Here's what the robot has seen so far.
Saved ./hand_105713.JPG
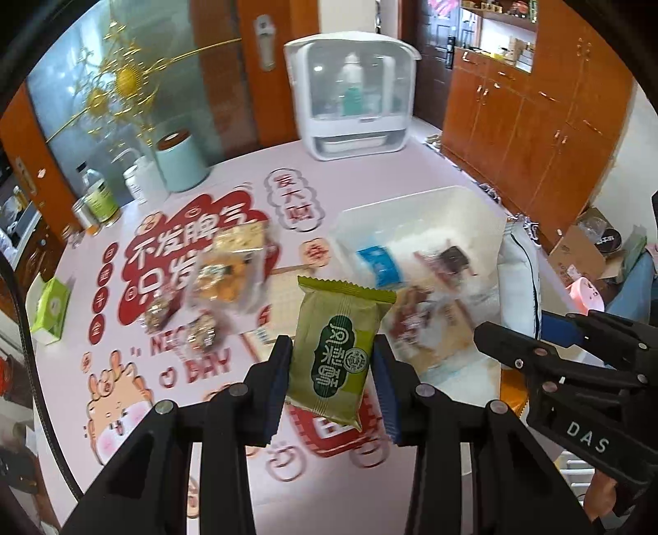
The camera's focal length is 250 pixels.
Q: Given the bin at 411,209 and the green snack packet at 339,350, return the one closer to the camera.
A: the green snack packet
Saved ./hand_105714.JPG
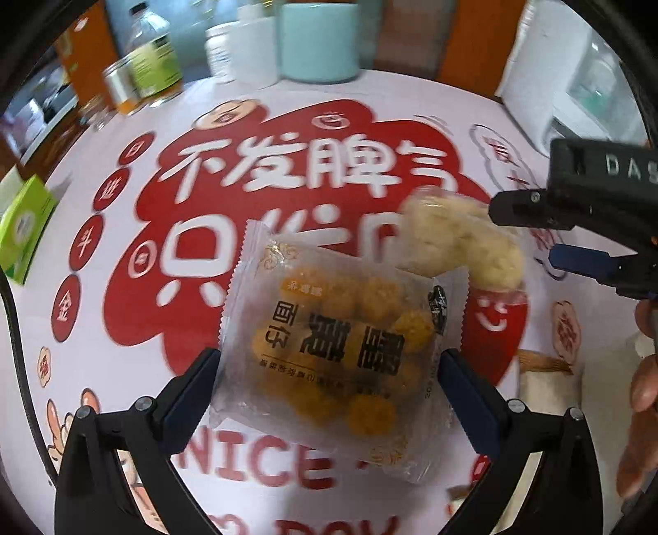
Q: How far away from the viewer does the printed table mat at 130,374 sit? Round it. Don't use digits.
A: five inches
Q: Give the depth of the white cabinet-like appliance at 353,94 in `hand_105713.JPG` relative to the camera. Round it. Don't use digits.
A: seventeen inches
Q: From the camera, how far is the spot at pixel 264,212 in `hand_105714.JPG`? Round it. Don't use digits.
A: seven inches
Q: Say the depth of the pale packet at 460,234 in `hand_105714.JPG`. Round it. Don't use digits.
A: five inches
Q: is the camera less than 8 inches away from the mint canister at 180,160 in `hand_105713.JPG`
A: nope
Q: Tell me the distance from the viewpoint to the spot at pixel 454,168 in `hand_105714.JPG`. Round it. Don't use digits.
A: eight inches
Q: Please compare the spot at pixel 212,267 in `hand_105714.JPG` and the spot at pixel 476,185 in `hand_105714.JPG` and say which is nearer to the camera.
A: the spot at pixel 212,267 in `hand_105714.JPG`
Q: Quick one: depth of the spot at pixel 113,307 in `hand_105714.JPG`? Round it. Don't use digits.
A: five inches
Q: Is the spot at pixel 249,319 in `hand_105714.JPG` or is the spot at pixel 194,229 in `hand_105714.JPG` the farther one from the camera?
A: the spot at pixel 194,229 in `hand_105714.JPG`
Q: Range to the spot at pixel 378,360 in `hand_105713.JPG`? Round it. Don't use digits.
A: four inches
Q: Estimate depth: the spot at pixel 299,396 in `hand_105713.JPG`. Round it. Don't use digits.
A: four inches
